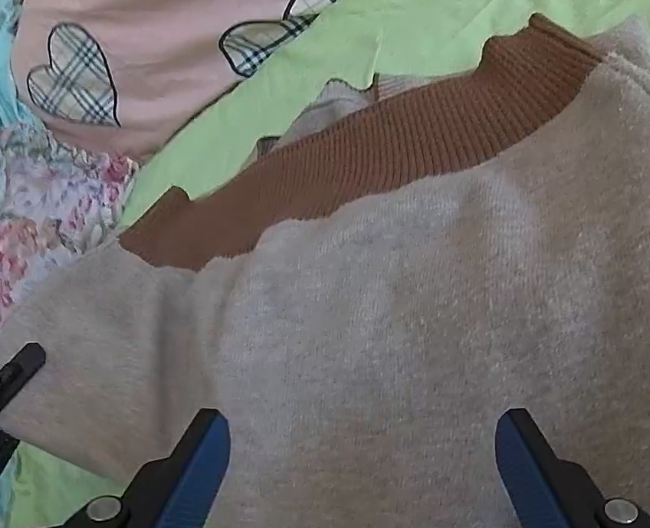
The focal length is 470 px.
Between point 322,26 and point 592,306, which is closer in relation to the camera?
point 592,306

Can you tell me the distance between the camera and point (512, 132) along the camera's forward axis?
0.692 feet

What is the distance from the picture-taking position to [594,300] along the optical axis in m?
0.127

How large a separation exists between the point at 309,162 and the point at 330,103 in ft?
0.174

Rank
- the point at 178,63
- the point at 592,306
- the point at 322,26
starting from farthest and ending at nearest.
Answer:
1. the point at 178,63
2. the point at 322,26
3. the point at 592,306

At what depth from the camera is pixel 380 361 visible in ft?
0.571

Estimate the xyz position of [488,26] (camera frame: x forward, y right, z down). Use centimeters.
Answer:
(30.1, 11.9, -18.0)

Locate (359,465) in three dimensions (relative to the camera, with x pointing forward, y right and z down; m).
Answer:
(0.158, 0.012, 0.073)

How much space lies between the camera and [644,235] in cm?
12.0

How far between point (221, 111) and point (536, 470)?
567 mm

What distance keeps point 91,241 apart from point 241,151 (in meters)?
0.364

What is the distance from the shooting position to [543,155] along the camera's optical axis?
185mm

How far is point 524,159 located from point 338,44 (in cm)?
30.9

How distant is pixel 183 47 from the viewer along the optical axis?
0.538 metres

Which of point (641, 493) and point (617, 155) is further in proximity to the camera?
point (617, 155)

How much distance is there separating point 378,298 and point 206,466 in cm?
11.2

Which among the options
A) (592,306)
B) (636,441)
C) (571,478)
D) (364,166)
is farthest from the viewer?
(364,166)

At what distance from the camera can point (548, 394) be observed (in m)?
0.126

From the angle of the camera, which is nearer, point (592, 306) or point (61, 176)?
point (592, 306)

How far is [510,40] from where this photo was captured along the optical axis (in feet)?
0.766

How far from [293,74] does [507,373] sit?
0.428m

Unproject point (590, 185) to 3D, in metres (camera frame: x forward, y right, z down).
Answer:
(0.151, 0.098, -0.031)

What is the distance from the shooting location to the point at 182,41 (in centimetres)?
53.0
